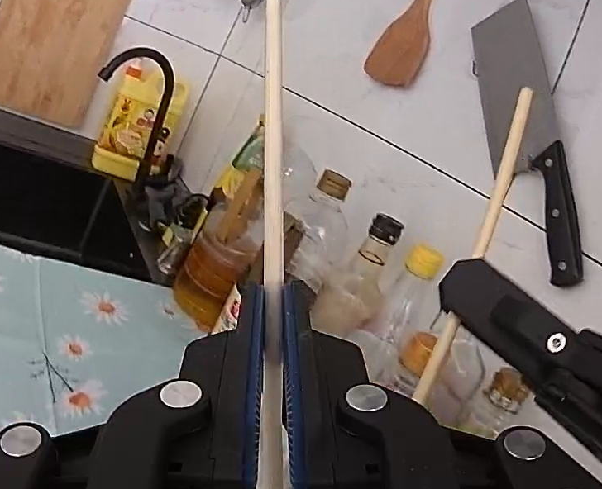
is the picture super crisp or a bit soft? a bit soft
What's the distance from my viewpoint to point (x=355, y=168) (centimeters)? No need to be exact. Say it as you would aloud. Sixty-three centimetres
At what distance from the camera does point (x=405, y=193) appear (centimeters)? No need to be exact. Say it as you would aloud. Fifty-six centimetres
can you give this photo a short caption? robot grippers holding wooden sticks in a kitchen
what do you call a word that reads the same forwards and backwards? it's called a palindrome, like 'level'.
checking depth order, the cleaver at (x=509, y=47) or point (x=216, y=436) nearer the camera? Point (x=216, y=436)
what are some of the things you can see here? bottles, a cleaver, a wooden spatula, a black faucet, a floral cloth
